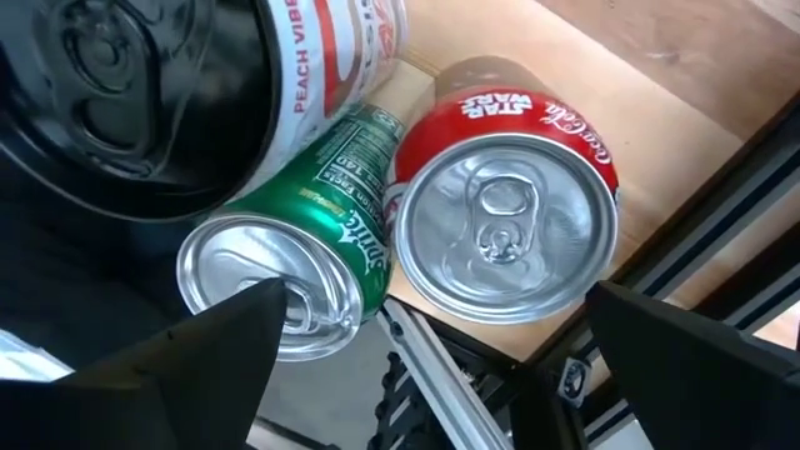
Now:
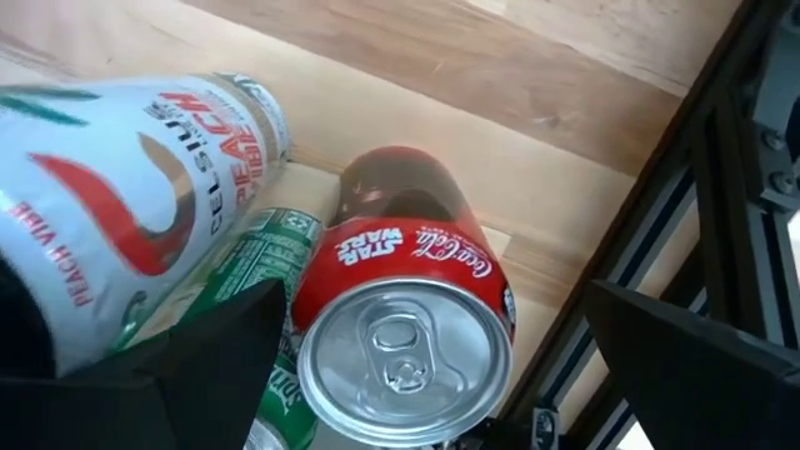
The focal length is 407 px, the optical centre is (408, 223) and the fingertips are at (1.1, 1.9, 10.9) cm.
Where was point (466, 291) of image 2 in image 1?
[587, 167]
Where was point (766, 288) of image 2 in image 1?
out of view
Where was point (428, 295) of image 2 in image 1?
[546, 165]
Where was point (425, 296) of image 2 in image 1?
[543, 166]
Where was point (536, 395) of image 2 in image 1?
[571, 347]
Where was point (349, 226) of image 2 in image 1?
[472, 89]
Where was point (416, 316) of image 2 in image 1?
[531, 182]
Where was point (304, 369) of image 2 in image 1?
[400, 215]
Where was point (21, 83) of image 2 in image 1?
out of view
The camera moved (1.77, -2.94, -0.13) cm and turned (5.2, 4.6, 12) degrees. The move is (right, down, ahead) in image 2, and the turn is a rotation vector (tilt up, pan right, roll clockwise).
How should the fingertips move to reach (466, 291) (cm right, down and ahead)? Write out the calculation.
Match in image 1: (587, 167)
Lens distortion: small
Without the rotation = (587, 167) rotated by (-5.2, -4.6, -12) degrees = (537, 174)
Disparity in y = 174 − 291 = -117 px
Pixels from centre = 174 − 223 = -49 px
Depth = (focal length × move down − pixels from centre × move ahead) ÷ disparity = (407 × (-2.94) − (-49) × (-0.13)) ÷ (-117) = (-1196.58 − 6.37) ÷ (-117) = -1202.95 ÷ (-117) = 10.3 cm
Right of the camera = (x − centre x) × depth ÷ focal length = (466 − 408) × 10.3 ÷ 407 = 1.5 cm
Down from the camera = (y − centre y) × depth ÷ focal length = (291 − 223) × 10.3 ÷ 407 = 1.7 cm
Offset = (right, down, depth) − fingertips = (1.5, 1.7, 10.3) − (1.1, 1.9, 10.9) = (0.4, -0.2, -0.6) cm
If I closed now, would that point be between the fingertips? yes
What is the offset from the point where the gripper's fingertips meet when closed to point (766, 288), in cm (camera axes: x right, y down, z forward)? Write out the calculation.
Match in image 1: out of view, so can't triangulate
Depth ≈ 14.5 cm
Right of the camera ≈ 13.0 cm
Down from the camera ≈ 2.3 cm
Offset = (right, down, depth) − fingertips = (13.0, 2.3, 14.5) − (1.1, 1.9, 10.9) = (11.9, 0.4, 3.6) cm
If I closed now, would that point be between the fingertips? no
